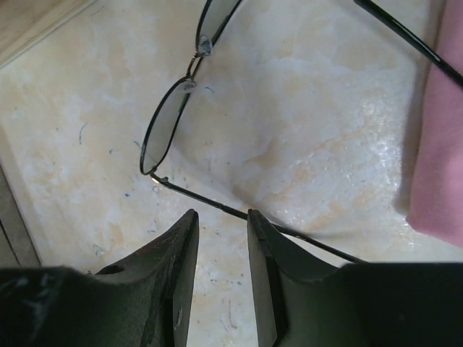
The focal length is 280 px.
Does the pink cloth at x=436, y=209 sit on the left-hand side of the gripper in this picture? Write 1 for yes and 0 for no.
0
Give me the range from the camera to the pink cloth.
14.4 centimeters
